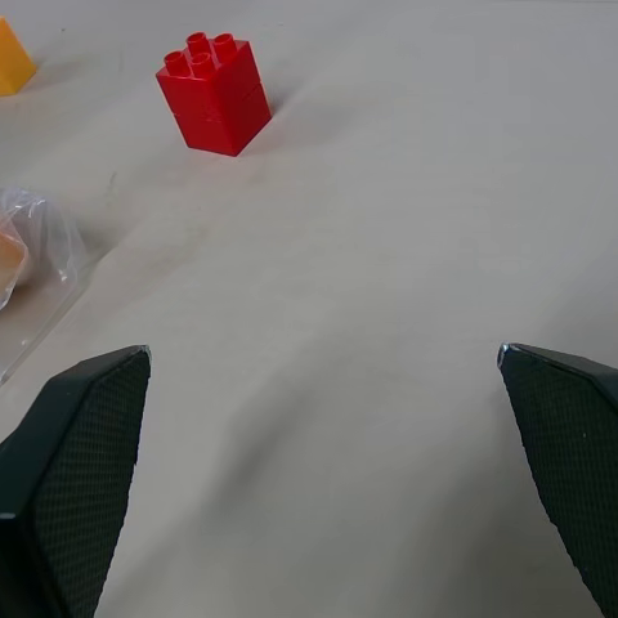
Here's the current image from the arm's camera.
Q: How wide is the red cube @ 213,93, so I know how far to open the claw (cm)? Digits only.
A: 4.1
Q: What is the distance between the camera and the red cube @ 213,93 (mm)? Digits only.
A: 208
